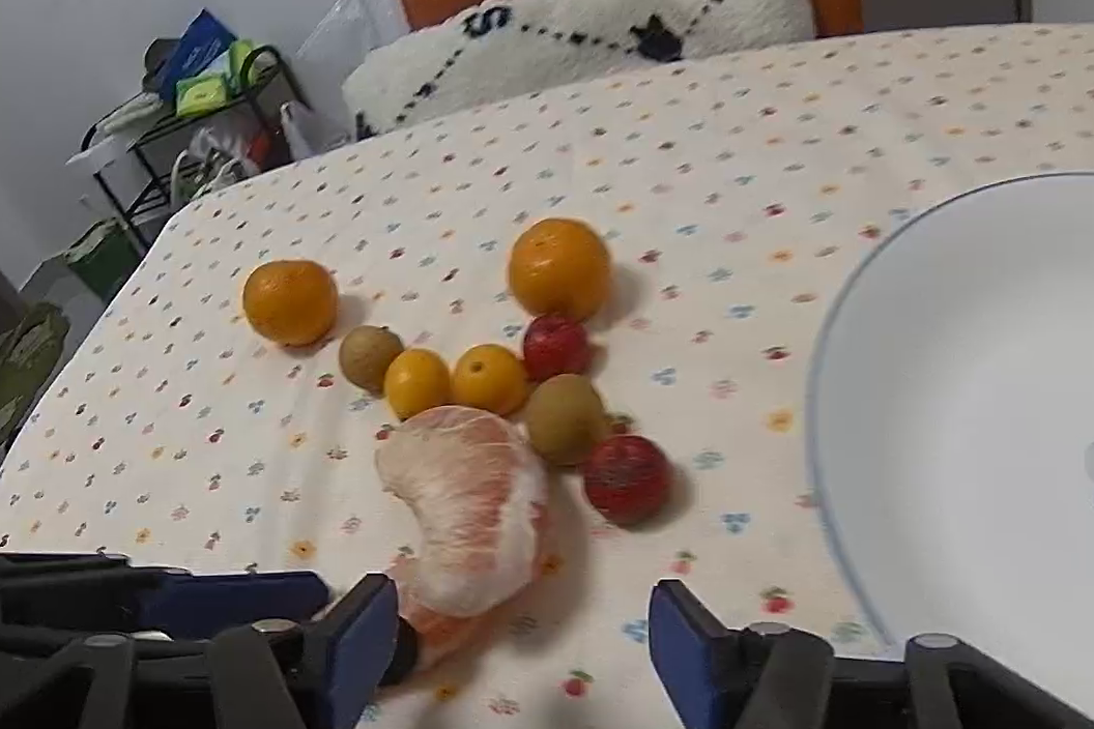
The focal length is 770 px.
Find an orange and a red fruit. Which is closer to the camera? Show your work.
Orange: at (559, 259), depth ~ 27.2 cm
Red fruit: at (623, 474), depth ~ 21.5 cm
Comparison: 21.5 < 27.2
Answer: red fruit
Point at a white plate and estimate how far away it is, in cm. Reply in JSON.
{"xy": [1066, 423], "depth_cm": 18.6}
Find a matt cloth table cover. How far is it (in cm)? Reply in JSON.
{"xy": [738, 184], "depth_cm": 32.1}
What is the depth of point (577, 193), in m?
0.355
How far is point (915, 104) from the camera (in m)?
0.324
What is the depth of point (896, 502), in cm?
18.0
